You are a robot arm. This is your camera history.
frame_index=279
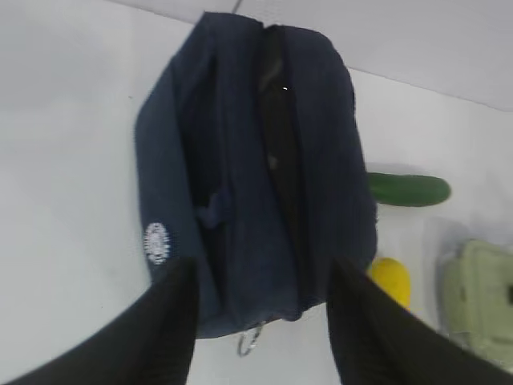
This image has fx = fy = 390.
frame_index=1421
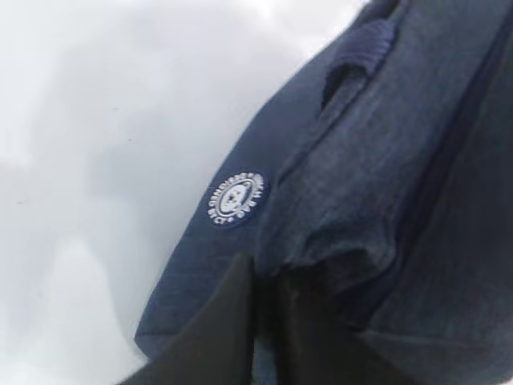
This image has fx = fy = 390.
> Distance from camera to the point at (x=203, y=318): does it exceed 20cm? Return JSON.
{"value": false}
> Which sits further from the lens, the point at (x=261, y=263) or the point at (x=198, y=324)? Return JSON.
{"value": "point at (x=261, y=263)"}
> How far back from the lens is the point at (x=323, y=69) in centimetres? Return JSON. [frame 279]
{"value_cm": 29}
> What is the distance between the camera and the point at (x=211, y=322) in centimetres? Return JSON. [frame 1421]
{"value_cm": 8}
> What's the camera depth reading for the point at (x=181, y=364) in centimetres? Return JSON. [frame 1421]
{"value_cm": 7}
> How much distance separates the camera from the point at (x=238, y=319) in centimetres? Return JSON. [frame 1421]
{"value_cm": 8}
